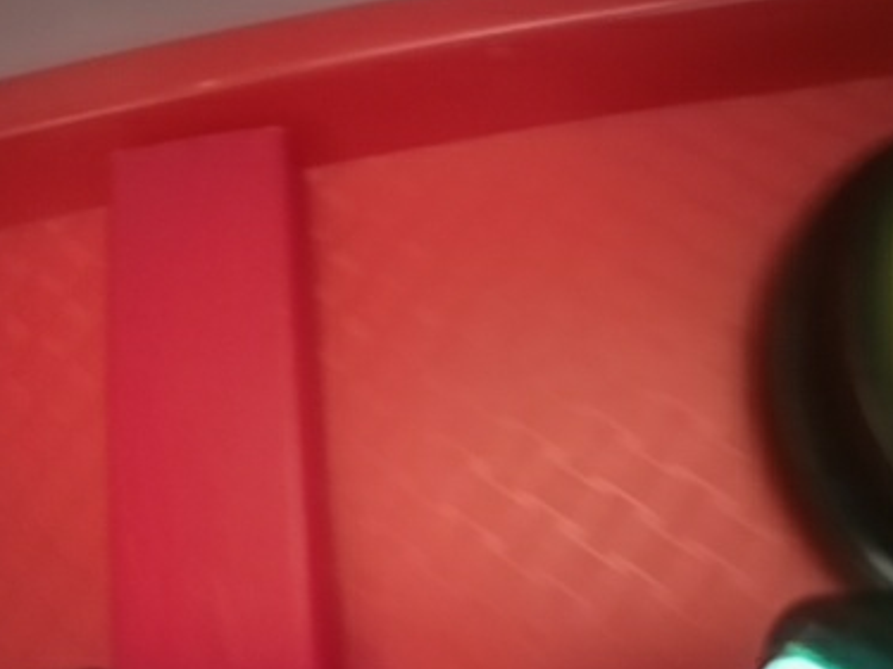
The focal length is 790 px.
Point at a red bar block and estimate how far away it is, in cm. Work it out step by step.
Location: (225, 620)
Opposite edges: (110, 450), (320, 439)
Size in the image = sqrt((320 - 110)^2 + (450 - 439)^2) = 210 px
True size ≈ 2.9 cm
Depth = focal length * true size / size in the image = 790 * 2.9 / 210 = 10.9 cm
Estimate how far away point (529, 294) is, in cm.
12.2
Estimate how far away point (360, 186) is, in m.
0.13
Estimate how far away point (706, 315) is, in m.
0.12
